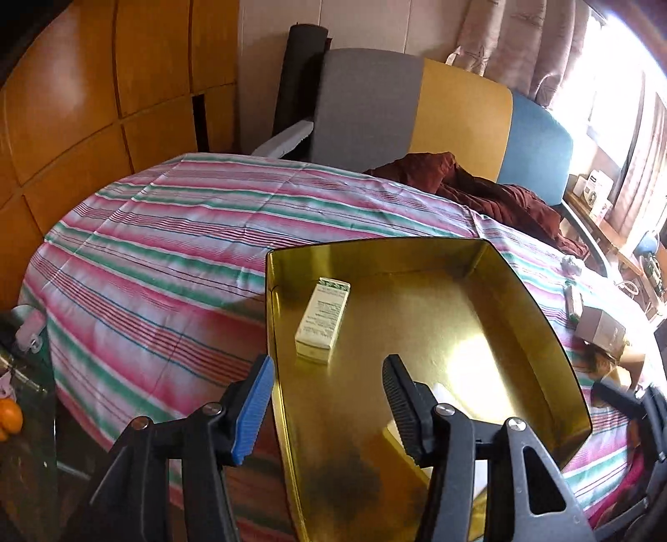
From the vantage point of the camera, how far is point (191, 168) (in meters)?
0.482

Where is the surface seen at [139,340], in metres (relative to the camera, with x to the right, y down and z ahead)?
(-0.198, 0.051, 0.214)

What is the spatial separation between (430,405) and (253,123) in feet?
4.690

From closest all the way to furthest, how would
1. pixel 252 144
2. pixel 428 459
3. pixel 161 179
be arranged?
pixel 428 459 → pixel 161 179 → pixel 252 144

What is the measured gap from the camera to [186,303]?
251 mm

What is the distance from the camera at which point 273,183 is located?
1.408 feet

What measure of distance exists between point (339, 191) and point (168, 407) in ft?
1.298

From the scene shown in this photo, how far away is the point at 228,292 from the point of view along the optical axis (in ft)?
0.870

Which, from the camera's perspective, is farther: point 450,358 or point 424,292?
point 424,292

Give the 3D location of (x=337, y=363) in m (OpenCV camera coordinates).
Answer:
(0.008, 0.063, 0.222)

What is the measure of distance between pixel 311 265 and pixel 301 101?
0.925 meters

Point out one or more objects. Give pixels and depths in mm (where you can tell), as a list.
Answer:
- brown cardboard box [603, 332]
- gold metal tin [530, 317]: 220 mm
- striped tablecloth [167, 250]: 305 mm
- maroon cloth [492, 192]: 506 mm

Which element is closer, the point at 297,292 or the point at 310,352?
the point at 310,352

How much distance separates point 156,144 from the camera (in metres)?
0.642

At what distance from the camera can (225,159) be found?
1.670 feet

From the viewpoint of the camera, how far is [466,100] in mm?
632

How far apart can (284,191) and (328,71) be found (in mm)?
718

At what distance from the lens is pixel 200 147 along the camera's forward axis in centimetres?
89.7
